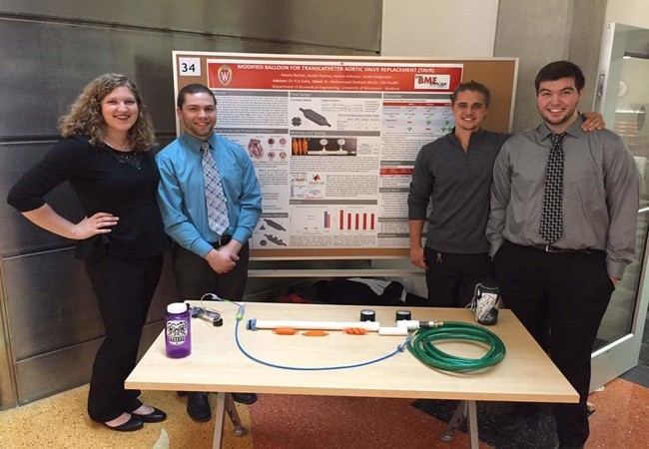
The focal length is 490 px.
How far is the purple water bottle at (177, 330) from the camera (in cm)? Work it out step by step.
Edges: (177, 302), (177, 358)
Physical span ≈ 17.8 cm
Span in pixels = 358 - 302 = 56 px
Depth = focal length * physical span / span in pixels = 490 * 17.8 / 56 = 155.8 cm
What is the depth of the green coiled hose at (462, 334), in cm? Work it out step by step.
Edges: (407, 347), (505, 347)
Physical span ≈ 32.5 cm
Span in pixels = 505 - 407 = 98 px
Depth = focal length * physical span / span in pixels = 490 * 32.5 / 98 = 162.5 cm
